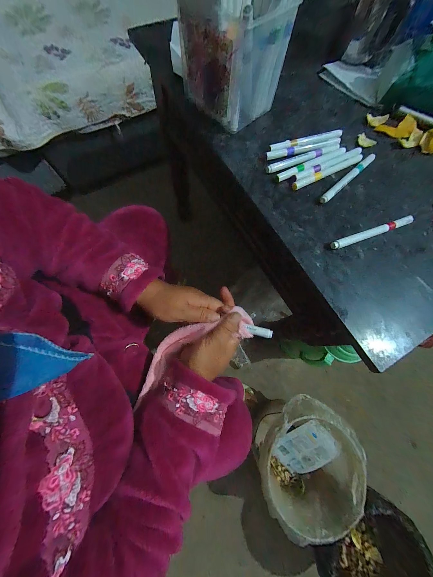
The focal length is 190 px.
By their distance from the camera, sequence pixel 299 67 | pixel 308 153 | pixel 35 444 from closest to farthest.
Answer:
pixel 35 444 < pixel 308 153 < pixel 299 67

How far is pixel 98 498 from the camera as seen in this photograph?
0.595 feet

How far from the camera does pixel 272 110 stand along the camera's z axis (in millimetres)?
362

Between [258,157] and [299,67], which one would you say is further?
[299,67]

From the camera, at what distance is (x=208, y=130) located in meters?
0.34

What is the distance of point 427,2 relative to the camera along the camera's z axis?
12.96 inches

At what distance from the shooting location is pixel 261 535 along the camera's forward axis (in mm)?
624

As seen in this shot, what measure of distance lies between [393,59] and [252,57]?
30.1cm

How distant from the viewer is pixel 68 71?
62.8 cm

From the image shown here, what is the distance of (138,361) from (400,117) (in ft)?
2.09

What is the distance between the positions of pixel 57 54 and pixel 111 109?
212 mm

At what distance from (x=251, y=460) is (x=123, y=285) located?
0.86 m

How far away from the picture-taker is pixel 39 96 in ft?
2.07

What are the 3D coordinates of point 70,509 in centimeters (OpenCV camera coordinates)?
(-11.4, 17.3, 15.1)

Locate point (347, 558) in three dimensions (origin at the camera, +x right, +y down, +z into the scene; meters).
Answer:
(0.369, 0.762, 0.545)

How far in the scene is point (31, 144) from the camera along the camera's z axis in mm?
654

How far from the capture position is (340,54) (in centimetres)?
41.3

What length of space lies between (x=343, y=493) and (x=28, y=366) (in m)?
0.82

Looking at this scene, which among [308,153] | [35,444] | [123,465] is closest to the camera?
[35,444]

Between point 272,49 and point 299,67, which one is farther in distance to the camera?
point 299,67

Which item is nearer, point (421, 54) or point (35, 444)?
point (35, 444)

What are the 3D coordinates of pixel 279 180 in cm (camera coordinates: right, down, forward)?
(9.9, -17.0, 30.3)

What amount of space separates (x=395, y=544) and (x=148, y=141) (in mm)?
1622
